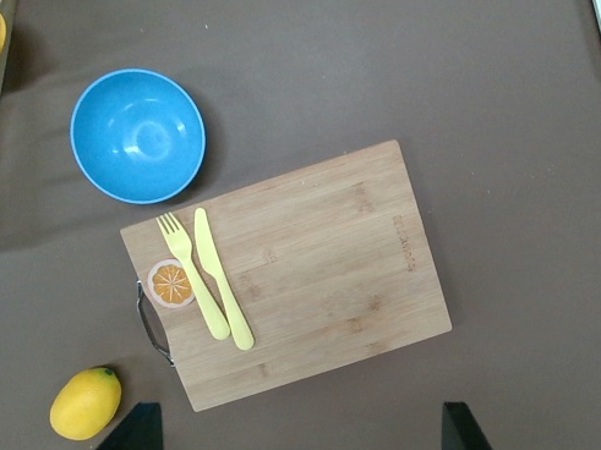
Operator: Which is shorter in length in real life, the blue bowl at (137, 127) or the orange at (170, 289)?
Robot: orange
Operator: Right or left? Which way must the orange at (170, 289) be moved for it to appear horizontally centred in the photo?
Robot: right
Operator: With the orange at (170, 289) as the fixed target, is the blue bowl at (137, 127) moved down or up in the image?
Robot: down
